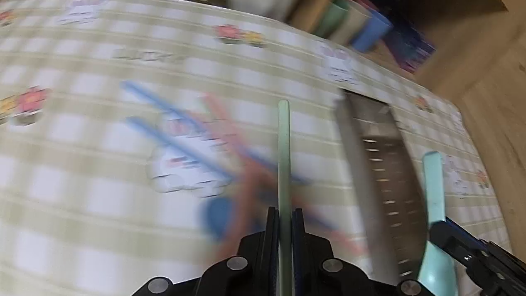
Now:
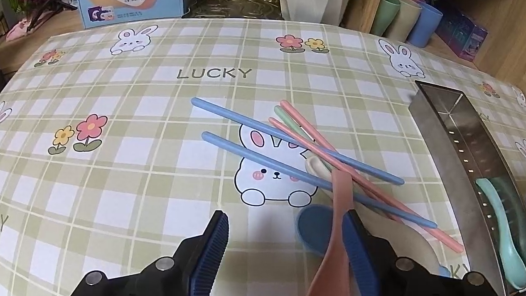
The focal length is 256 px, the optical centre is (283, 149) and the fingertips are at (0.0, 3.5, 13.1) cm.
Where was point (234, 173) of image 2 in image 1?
[152, 159]
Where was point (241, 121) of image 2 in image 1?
[165, 108]
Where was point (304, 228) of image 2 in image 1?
[207, 217]
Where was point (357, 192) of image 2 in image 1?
[262, 188]
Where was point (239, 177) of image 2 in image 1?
[156, 163]
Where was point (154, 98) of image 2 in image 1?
[92, 76]
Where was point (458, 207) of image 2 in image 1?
[366, 213]
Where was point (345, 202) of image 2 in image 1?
[249, 197]
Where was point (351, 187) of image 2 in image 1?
[258, 183]
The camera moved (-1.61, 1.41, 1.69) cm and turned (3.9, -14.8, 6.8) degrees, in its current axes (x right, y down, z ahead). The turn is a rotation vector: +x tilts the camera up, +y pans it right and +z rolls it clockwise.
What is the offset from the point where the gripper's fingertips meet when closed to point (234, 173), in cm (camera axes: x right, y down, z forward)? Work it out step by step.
Match in image 1: (152, 159)
Lens distortion: too large to triangulate
Depth ≈ 21.4 cm
Right of the camera = (x − centre x) × depth / focal length = (234 − 283) × 21.4 / 256 = -4.1 cm
Down from the camera = (y − centre y) × depth / focal length = (173 − 149) × 21.4 / 256 = 2.0 cm
From the fingertips = (right, down, depth) − fingertips = (-4.1, 2.0, 21.4) − (0.0, 3.5, 13.1) = (-4.1, -1.5, 8.3) cm
Would closing now pinch that exact spot? no
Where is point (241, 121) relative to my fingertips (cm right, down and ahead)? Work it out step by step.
Match in image 1: (165, 108)
Lens distortion: too large to triangulate
Depth ≈ 24.4 cm
Right of the camera = (x − centre x) × depth / focal length = (241 − 283) × 24.4 / 256 = -4.0 cm
Down from the camera = (y − centre y) × depth / focal length = (121 − 149) × 24.4 / 256 = -2.7 cm
From the fingertips = (right, down, depth) − fingertips = (-4.0, -2.7, 24.4) − (0.0, 3.5, 13.1) = (-4.0, -6.2, 11.3) cm
Would closing now pinch that exact spot? no
